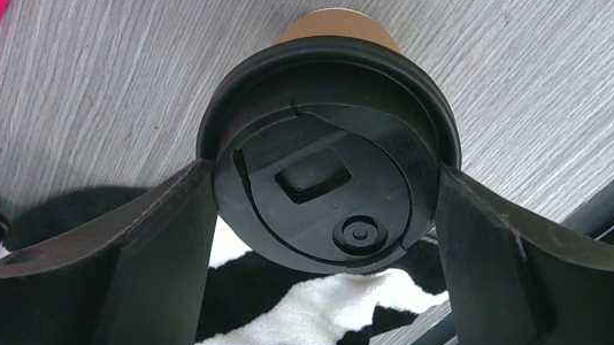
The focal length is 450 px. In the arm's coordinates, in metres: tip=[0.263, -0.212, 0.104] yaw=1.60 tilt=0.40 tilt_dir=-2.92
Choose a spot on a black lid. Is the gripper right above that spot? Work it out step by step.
Black lid: pixel (328, 133)
Where the gripper would land: (325, 169)
Gap right in the image ≈ 0.003 m
Gap up in the image ≈ 0.021 m
Image right, in the arm's axes = (cos(yaw), sin(yaw)) = (cos(1.60), sin(1.60)) = (-0.029, 1.000)
Image up, in the arm's axes = (-sin(yaw), cos(yaw)) = (-1.000, -0.029)
Move = gap right * image right + gap up * image up = 0.003 * (-0.029, 1.000) + 0.021 * (-1.000, -0.029) = (-0.021, 0.002) m
Target = tip + move = (0.263, -0.212) + (-0.021, 0.002) = (0.242, -0.210) m
Length of the move = sqrt((-0.021)^2 + 0.002^2) = 0.021 m
Lined up (within 0.02 m)? 0.021 >= 0.02, so no
